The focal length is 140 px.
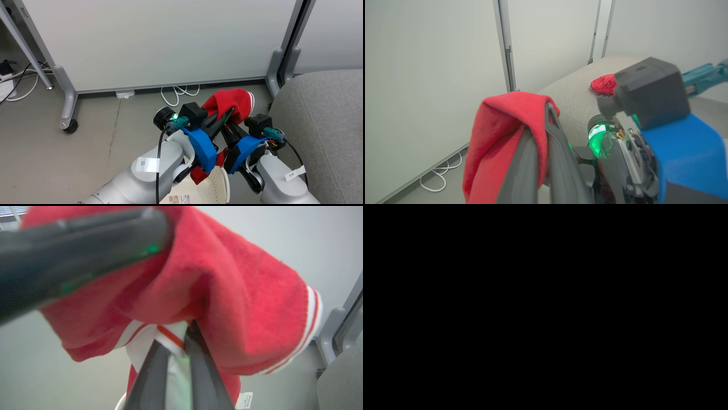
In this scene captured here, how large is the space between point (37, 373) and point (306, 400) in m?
1.25

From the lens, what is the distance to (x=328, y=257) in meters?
0.43

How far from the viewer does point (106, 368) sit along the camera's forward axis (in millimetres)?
686

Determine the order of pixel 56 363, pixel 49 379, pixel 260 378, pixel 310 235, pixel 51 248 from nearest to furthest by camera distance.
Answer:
pixel 51 248
pixel 310 235
pixel 260 378
pixel 49 379
pixel 56 363

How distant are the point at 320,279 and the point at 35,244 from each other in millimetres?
699

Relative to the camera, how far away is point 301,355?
60.6cm

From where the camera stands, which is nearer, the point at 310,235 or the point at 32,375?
the point at 310,235

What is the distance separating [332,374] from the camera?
341 millimetres

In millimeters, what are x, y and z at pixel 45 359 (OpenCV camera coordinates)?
(-792, 315, 777)

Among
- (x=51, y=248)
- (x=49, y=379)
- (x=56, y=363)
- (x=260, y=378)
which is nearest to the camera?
(x=51, y=248)

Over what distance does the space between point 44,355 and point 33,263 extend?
113.3 cm

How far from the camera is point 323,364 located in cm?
55.9

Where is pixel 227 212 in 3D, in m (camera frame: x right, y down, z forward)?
(0.168, -0.335, 0.484)

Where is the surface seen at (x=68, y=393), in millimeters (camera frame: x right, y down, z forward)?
(-502, 390, 594)

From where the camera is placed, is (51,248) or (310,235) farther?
(310,235)

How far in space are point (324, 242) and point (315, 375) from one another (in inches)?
19.87

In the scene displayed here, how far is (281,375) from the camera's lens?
55.0cm

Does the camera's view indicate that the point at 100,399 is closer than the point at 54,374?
Yes

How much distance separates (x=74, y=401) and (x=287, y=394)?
85.3 centimetres

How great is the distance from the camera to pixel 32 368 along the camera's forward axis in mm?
726

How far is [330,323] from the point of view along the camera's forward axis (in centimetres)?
52.6

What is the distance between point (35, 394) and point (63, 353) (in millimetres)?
242

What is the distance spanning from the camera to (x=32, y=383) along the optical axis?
0.65 meters
